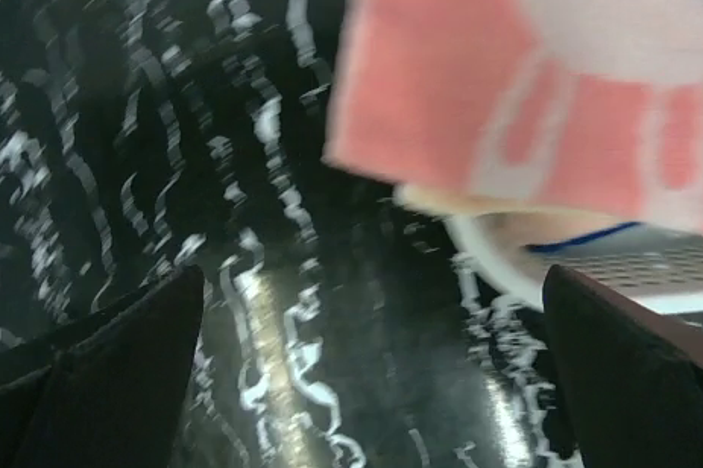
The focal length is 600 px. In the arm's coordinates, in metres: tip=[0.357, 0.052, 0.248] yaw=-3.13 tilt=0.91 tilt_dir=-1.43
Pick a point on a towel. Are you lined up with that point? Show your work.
Towel: at (618, 67)
Going straight down, the gripper lands at: (438, 244)
Error right in the image ≈ 0.087 m
Error up in the image ≈ 0.081 m
Image right, in the arm's axes = (cos(yaw), sin(yaw)) = (cos(-3.13), sin(-3.13)) = (-1.000, -0.012)
Image up, in the arm's axes = (-sin(yaw), cos(yaw)) = (0.012, -1.000)
Move = error right · image right + error up · image up = 0.087 · (-1.000, -0.012) + 0.081 · (0.012, -1.000) = (-0.086, -0.082) m
Goal = tip + move = (0.357, 0.052) + (-0.086, -0.082) = (0.271, -0.030) m
Distance to move = √((-0.086)² + (-0.082)²) = 0.119 m
Lined up (within 0.02 m)? 0.119 ≥ 0.02, so no
